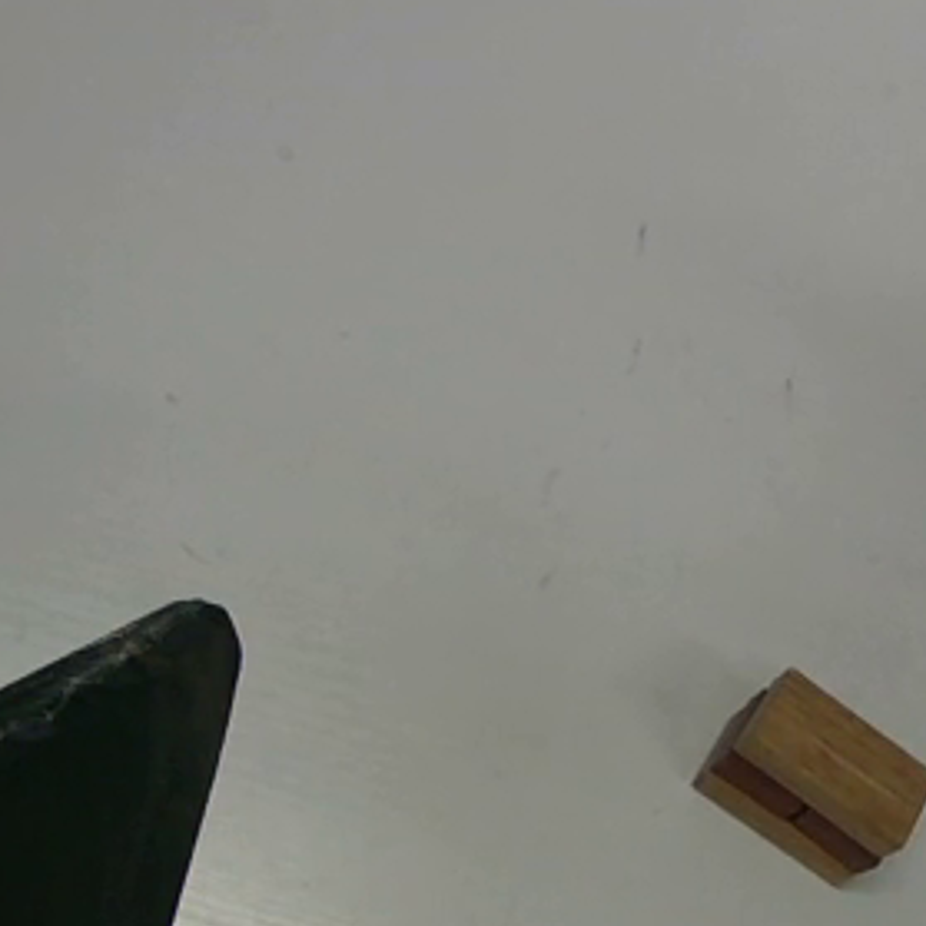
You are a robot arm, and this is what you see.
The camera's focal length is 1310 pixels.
- what depth is the brown block at (x=824, y=784) at
A. 16 inches
B. 11 inches
- A.
- Is the brown block at (x=824, y=784) small enough across to fit a 4.3 inches opening?
A. No
B. Yes
- B.
